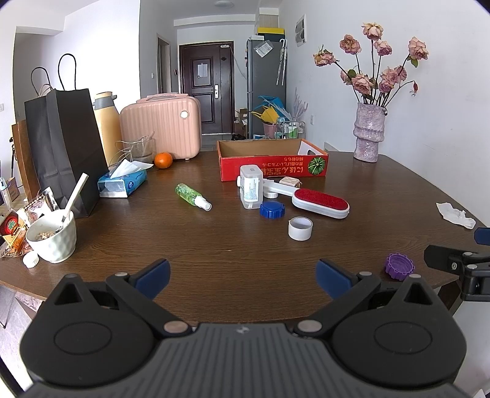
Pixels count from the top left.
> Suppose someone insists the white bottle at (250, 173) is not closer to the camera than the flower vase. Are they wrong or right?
Wrong.
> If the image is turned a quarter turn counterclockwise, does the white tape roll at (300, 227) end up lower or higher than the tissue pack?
Higher.
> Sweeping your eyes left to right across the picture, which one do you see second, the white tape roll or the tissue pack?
The white tape roll.
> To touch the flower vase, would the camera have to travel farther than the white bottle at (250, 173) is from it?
Yes.
